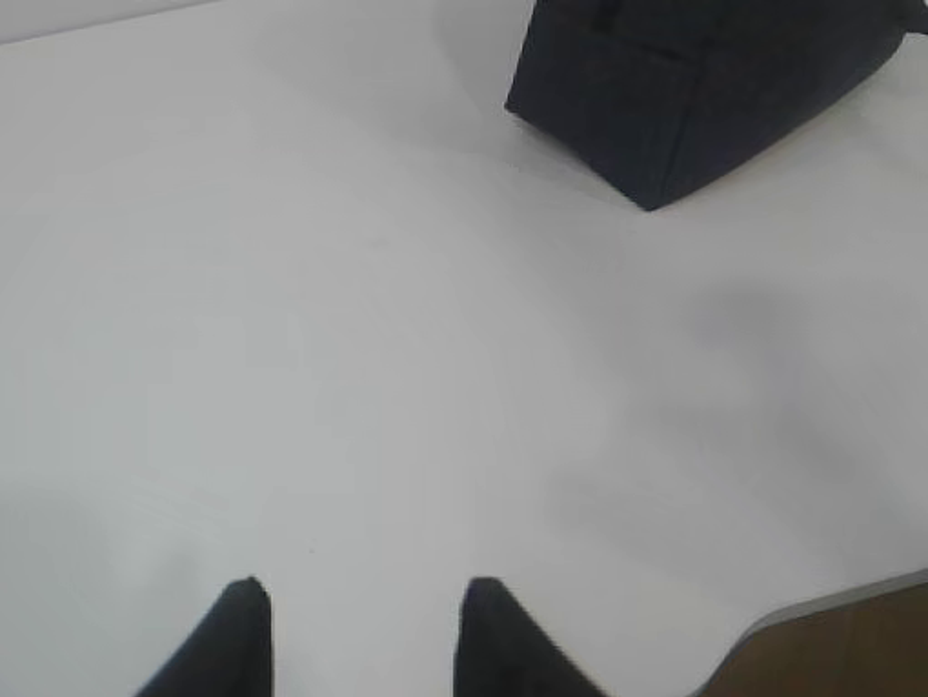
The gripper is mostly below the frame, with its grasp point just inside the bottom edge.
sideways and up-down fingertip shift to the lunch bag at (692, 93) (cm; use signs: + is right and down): (14.9, -6.2)
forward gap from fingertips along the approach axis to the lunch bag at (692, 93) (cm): 32.7
